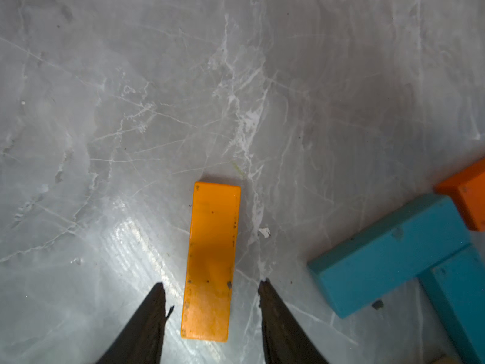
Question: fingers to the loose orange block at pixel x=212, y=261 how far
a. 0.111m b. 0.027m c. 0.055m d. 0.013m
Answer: b

